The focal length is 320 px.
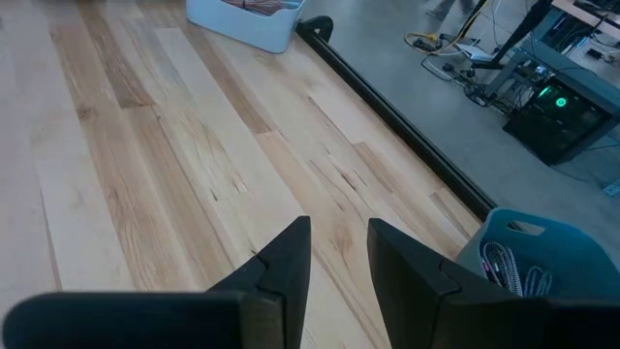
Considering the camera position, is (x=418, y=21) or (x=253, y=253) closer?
(x=253, y=253)

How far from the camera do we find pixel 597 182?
2.489m

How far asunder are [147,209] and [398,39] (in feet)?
11.565

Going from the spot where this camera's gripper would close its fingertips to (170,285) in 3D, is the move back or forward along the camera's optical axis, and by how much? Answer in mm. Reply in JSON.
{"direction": "forward", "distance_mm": 154}

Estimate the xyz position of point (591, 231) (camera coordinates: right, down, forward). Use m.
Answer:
(1.820, 0.354, 2.038)

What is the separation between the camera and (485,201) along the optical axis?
0.439m

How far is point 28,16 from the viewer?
43.2cm

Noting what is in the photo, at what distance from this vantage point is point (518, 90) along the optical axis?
111.95 inches

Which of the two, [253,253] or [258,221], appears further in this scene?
[258,221]

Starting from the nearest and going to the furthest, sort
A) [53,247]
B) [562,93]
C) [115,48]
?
1. [53,247]
2. [115,48]
3. [562,93]

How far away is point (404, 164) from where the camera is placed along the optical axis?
464 mm

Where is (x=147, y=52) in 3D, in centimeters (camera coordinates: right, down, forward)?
(-23.7, -18.0, 45.9)

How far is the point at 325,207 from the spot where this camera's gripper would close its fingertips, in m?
0.259

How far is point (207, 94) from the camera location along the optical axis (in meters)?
0.436

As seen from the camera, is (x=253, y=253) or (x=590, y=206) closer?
(x=253, y=253)

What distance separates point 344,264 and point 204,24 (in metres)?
0.467

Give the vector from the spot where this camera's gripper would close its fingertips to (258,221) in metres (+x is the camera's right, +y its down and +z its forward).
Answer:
(-0.065, 0.028, 0.220)

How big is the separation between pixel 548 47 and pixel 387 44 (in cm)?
132.6

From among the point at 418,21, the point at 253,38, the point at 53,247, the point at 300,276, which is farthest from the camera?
the point at 418,21

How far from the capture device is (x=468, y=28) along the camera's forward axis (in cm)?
342.4

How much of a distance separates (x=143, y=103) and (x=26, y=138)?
0.121m

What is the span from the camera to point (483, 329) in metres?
0.047

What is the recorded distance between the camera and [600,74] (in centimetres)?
238.7

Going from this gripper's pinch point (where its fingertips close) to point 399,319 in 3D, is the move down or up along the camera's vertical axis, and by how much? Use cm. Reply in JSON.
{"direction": "down", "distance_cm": 1.7}

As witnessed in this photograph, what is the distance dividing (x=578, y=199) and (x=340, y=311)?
8.932 feet

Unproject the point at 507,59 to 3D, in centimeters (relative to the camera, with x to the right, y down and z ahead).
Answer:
(193.8, -115.1, 309.8)
